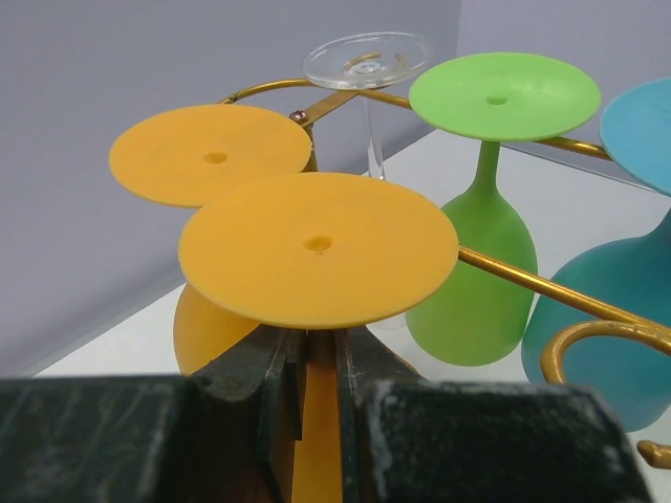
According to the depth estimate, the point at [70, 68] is 41.2 centimeters from the camera.
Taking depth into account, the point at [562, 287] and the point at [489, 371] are 38.6 centimeters apart.
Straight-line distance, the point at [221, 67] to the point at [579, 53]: 62.9 centimeters.
